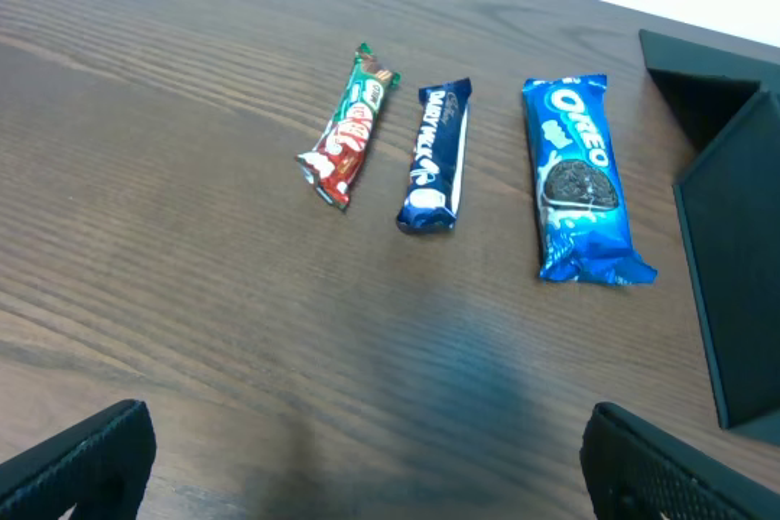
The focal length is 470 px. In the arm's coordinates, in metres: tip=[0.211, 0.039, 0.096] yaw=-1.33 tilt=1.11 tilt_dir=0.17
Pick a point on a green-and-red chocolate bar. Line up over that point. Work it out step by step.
Green-and-red chocolate bar: at (330, 165)
Spot straight below the gripper: (323, 516)
Gap right in the image ≈ -0.008 m
Gap up in the image ≈ 0.173 m
Image right, in the arm's axes = (cos(yaw), sin(yaw)) = (cos(-1.33), sin(-1.33)) = (0.238, -0.971)
Image up, in the arm's axes = (-sin(yaw), cos(yaw)) = (0.971, 0.238)
Move = gap right × image right + gap up × image up = -0.008 × (0.238, -0.971) + 0.173 × (0.971, 0.238) = (0.166, 0.049) m
Goal = tip + move = (0.211, 0.039) + (0.166, 0.049) = (0.377, 0.088) m
Length of the move = √(0.166² + 0.049²) = 0.173 m
Lined up before the move (within 0.02 m)? 0.173 ≥ 0.02, so no
